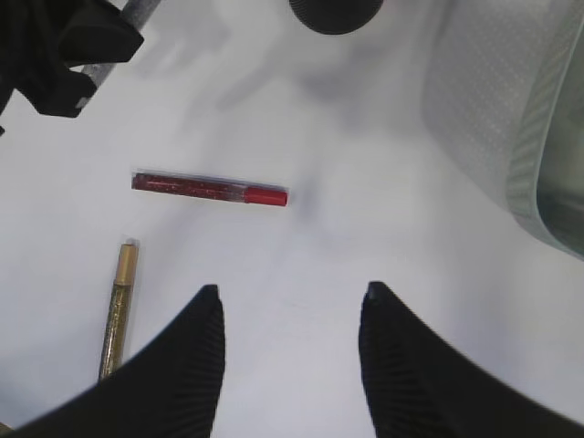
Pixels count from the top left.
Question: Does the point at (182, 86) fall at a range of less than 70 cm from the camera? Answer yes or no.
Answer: yes

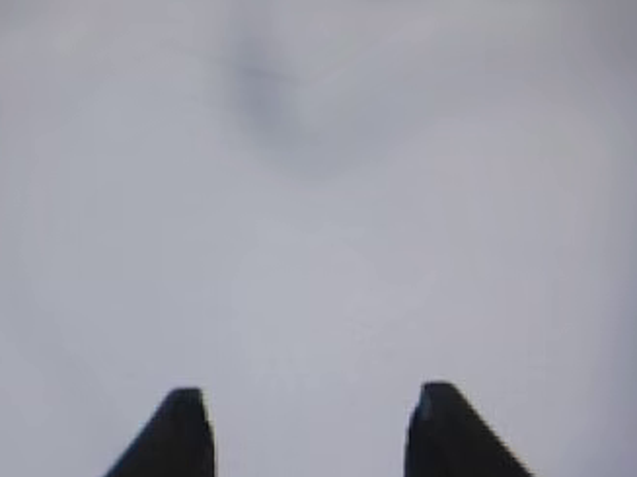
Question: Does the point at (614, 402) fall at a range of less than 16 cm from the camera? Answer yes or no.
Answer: no

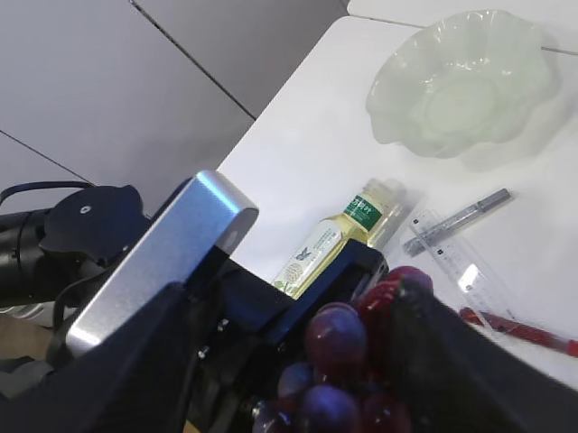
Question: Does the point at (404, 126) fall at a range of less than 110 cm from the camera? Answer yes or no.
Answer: yes

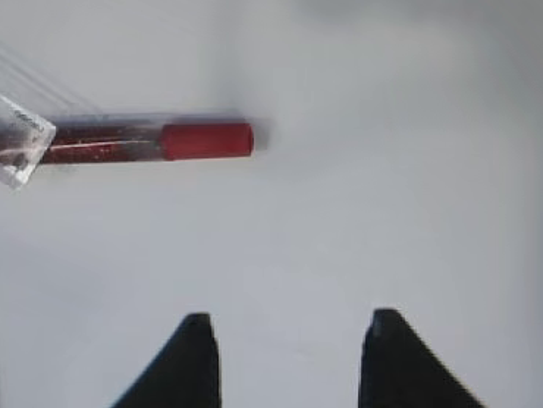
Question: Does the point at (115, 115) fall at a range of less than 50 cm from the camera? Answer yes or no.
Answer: yes

